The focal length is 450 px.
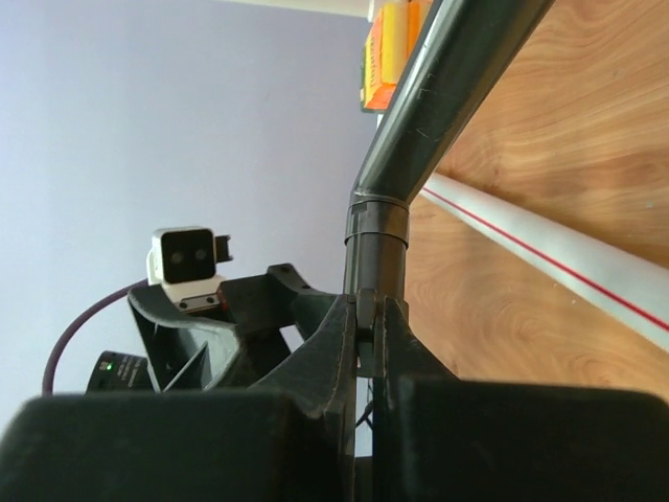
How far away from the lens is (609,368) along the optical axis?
0.195 m

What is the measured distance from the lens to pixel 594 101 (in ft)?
0.680

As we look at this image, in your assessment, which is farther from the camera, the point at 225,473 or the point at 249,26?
the point at 249,26

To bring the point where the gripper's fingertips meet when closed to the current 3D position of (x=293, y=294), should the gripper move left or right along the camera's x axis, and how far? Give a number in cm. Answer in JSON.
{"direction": "left", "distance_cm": 3.5}

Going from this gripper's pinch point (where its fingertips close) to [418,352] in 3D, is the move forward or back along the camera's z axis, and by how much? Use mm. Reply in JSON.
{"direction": "back", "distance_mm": 58}

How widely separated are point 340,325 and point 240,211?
0.679m

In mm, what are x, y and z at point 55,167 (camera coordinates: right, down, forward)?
(-440, -132, 738)

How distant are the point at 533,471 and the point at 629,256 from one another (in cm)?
16.9

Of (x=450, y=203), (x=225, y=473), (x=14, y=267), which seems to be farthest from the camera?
(x=14, y=267)

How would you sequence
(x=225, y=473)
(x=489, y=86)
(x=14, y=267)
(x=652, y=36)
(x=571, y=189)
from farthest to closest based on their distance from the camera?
(x=14, y=267) > (x=571, y=189) > (x=652, y=36) > (x=489, y=86) > (x=225, y=473)

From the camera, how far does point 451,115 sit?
139 mm

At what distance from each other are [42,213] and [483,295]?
2.332 ft

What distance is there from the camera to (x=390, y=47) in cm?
39.4

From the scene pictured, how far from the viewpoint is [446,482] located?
2.9 centimetres

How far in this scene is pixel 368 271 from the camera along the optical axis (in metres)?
0.175

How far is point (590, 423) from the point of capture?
0.101ft

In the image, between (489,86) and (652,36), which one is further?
(652,36)

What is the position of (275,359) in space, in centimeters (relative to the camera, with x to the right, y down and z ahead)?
(-4.2, 7.8, 32.6)

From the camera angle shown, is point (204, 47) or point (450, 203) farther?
point (204, 47)

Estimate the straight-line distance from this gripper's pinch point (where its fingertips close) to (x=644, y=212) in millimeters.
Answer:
131

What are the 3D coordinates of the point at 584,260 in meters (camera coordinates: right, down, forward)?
(0.103, 0.004, 0.177)

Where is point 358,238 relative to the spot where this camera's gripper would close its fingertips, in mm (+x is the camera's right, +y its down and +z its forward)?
(5, -22, 34)

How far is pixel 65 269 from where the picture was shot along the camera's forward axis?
29.50 inches

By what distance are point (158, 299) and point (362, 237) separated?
0.587ft

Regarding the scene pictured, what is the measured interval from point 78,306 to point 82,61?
39.2 centimetres

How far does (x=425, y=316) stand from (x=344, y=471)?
1.409 feet

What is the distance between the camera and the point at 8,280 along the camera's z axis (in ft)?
2.438
